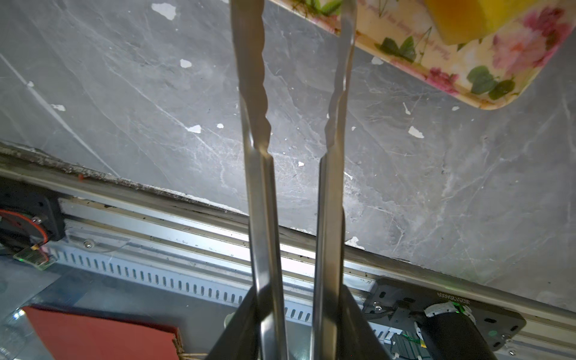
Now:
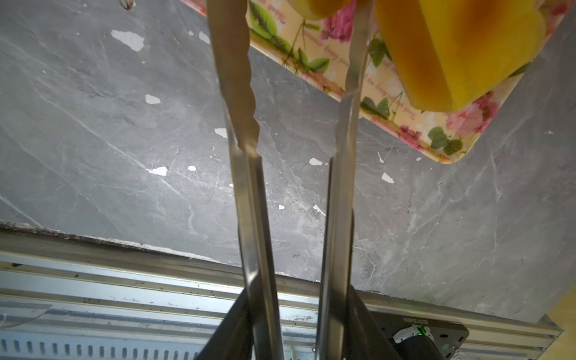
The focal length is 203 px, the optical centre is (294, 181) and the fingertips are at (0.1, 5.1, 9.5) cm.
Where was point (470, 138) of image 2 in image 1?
[525, 75]
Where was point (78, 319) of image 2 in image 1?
[147, 252]
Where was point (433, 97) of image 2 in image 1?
[465, 23]
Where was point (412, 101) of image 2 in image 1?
[443, 35]
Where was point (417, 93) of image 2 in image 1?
[448, 23]
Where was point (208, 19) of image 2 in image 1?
out of view
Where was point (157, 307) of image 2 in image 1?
[201, 250]
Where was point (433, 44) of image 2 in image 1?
out of view
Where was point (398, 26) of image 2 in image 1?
out of view
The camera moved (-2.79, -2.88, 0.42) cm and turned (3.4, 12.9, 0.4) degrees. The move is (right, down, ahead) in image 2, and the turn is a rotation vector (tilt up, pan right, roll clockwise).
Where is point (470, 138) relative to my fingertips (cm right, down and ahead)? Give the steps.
Same point in image 1: (525, 75)
Lens distortion: small
With the camera's turn undone = (525, 75) rotated by (-3.4, -12.9, -0.4) degrees = (436, 106)
Shift in x = 436 − 470 = -34 px
Pixels from centre = 436 − 294 = 142 px
Depth = (focal length × move right − pixels from centre × move ahead) ÷ shift = (203 × (-2.79) − 142 × 0.42) ÷ (-34) = (-566.37 − 59.64) ÷ (-34) = -626.01 ÷ (-34) = 18.4 cm
Right of the camera ≈ 15.9 cm
Down from the camera ≈ -3.6 cm
Offset = (right, down, depth) − fingertips = (15.9, -3.6, 18.4) − (0.1, 5.1, 9.5) = (15.8, -8.7, 8.9) cm
If I closed now, would that point be between the fingertips? no
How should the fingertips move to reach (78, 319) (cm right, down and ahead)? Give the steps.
Same point in image 1: (147, 252)
Lens distortion: small, but non-square pixels can throw off triangulation
Depth by eye ≈ 20.6 cm
Right of the camera ≈ -22.0 cm
Down from the camera ≈ 13.2 cm
Offset = (right, down, depth) − fingertips = (-22.0, 13.2, 20.6) − (0.1, 5.1, 9.5) = (-22.1, 8.1, 11.1) cm
If I closed now, would that point be between the fingertips? no
